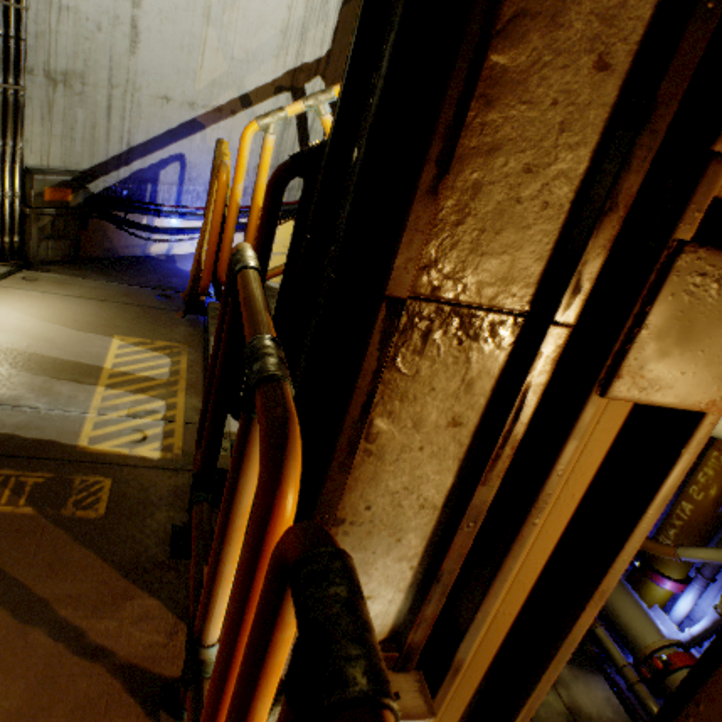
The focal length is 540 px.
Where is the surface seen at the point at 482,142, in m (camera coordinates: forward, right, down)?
(1.29, 0.28, -0.52)

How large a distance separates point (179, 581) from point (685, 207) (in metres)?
2.16

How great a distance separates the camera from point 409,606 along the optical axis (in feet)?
6.80

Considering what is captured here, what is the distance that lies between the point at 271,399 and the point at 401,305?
460 mm

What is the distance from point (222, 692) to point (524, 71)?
1.53 m

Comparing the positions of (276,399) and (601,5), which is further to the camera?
(601,5)

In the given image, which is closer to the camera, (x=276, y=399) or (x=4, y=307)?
(x=276, y=399)

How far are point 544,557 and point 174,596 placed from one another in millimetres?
1459

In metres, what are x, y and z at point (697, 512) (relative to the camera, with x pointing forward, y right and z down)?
(10.97, 5.98, 2.67)

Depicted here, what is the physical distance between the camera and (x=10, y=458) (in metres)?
2.46

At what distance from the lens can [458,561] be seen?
1919 mm

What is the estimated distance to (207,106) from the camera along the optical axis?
5.07 meters

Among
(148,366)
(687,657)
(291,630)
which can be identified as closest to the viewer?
(291,630)

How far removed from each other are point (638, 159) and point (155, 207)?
484cm

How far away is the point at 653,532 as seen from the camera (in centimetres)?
1245

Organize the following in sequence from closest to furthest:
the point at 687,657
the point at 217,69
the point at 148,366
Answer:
the point at 148,366 → the point at 217,69 → the point at 687,657

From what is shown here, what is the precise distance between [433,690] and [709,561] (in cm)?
1005

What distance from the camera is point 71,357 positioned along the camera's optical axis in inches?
131

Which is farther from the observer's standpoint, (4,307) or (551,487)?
(4,307)

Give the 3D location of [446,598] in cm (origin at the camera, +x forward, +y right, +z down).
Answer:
(212, 29, 86)

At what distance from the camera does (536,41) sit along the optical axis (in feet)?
3.96

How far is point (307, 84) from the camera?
19.4 ft

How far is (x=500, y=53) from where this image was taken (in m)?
1.20
